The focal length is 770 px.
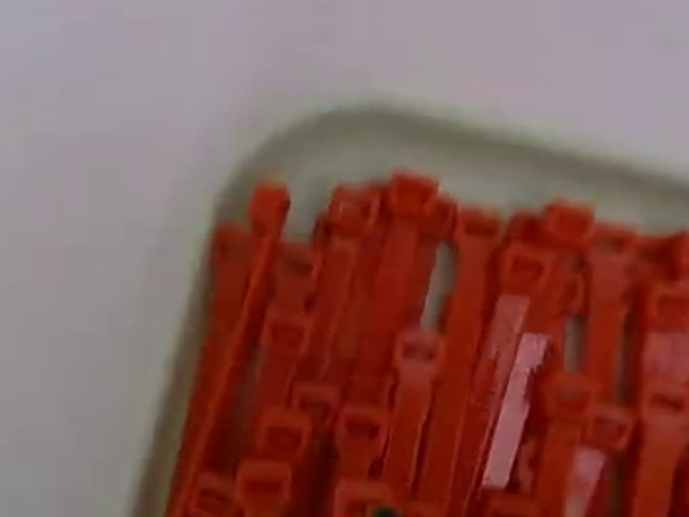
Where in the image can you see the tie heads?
(507, 369)

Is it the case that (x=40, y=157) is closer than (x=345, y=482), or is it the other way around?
(x=345, y=482)

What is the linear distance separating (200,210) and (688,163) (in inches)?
3.92

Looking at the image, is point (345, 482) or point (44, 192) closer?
point (345, 482)

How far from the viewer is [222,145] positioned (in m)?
0.156

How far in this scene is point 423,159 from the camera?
15.4cm

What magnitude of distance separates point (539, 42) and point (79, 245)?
105 millimetres

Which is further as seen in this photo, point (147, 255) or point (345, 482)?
point (147, 255)

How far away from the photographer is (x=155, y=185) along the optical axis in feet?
0.509

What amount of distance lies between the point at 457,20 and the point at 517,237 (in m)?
0.050

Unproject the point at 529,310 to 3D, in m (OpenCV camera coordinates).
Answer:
(0.035, 0.010, 0.145)

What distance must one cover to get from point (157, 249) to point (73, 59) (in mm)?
45

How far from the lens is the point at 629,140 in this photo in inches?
6.29

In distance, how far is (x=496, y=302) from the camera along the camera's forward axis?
0.477 ft

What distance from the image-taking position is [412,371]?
14.2 centimetres

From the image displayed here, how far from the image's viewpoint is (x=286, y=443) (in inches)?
5.39

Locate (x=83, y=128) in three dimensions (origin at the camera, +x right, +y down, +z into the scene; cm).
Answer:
(-5.4, -2.7, 15.7)

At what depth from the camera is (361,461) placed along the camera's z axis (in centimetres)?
13.6
